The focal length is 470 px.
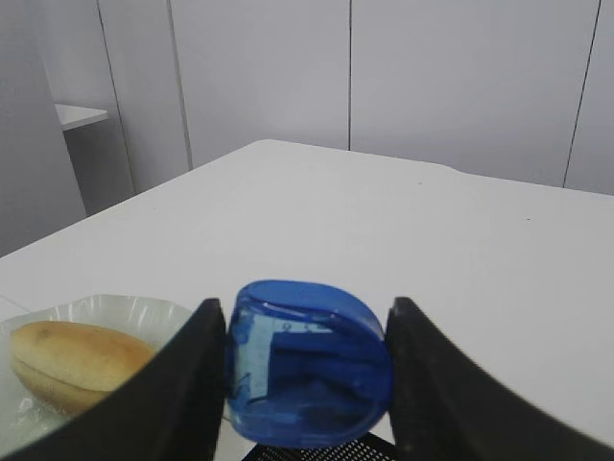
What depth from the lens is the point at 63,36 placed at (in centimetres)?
145.1

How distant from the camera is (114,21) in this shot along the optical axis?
1287 mm

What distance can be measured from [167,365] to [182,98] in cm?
121.1

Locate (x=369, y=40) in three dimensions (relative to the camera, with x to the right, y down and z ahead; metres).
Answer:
(0.117, -0.327, 0.903)

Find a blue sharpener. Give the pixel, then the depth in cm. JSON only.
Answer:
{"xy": [307, 363], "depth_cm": 10.1}

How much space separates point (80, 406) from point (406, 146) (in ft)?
2.483

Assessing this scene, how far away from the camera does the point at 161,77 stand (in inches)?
49.06

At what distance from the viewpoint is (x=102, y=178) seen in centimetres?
164.5

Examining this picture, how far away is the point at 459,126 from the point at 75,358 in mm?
747

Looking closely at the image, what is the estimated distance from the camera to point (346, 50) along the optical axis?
931 millimetres

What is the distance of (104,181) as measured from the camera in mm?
1646

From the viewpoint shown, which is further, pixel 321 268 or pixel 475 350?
pixel 321 268

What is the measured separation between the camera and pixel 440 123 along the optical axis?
2.938 ft

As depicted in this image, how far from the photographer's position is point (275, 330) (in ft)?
0.333

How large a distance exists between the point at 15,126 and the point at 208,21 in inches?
21.57

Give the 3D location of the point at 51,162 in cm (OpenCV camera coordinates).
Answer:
(-68.2, -13.1, 125.7)

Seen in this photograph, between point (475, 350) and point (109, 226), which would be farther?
point (109, 226)

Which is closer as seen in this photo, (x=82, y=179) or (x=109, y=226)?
(x=109, y=226)
